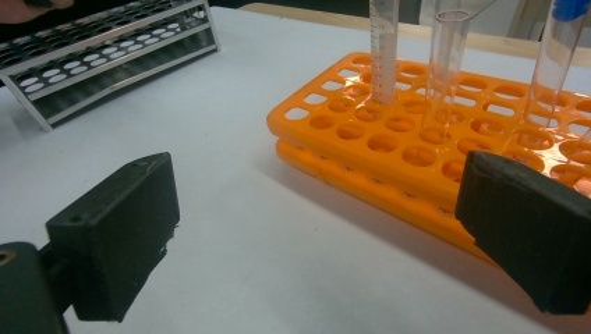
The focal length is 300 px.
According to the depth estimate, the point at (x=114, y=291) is 6.4 cm from the camera.
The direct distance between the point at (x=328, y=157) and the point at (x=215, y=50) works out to 33.4 cm.
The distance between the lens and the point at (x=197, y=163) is 26.7 cm.
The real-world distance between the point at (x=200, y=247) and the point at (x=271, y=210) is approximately 5.4 cm.
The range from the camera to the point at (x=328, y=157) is 19.3 cm.
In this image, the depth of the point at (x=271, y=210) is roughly 21.7 cm.
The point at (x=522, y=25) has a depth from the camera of 126.2 cm.
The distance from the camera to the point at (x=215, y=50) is 44.8 cm.
